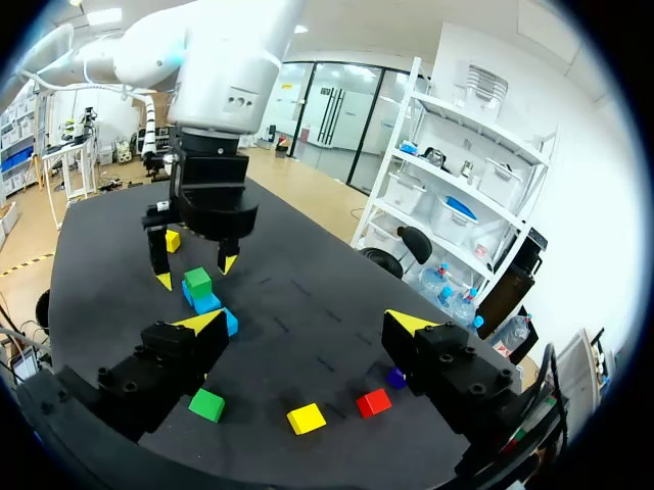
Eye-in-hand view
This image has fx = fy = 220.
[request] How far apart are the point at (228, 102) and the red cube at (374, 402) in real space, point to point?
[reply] 34.9 cm
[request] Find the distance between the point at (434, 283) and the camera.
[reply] 115.4 cm
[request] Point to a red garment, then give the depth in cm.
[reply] not in the image
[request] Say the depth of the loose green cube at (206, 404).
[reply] 15.3 cm
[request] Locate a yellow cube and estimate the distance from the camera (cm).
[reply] (306, 419), 17.0 cm
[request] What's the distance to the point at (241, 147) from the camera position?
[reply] 398.8 cm
